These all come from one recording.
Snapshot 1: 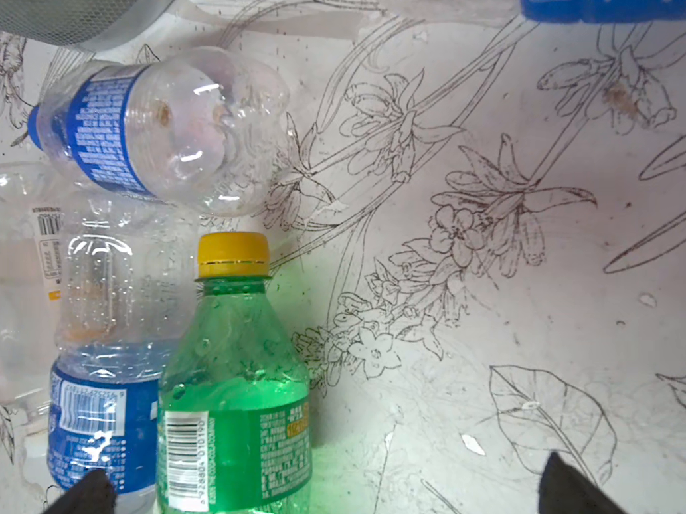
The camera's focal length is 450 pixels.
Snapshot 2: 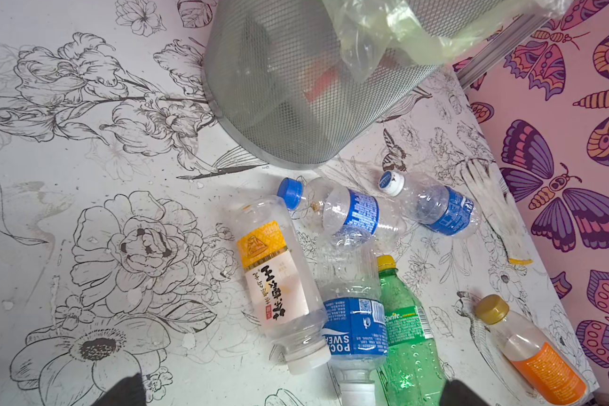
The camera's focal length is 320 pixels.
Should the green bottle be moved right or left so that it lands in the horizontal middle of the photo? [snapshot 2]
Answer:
left
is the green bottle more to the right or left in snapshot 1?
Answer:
left
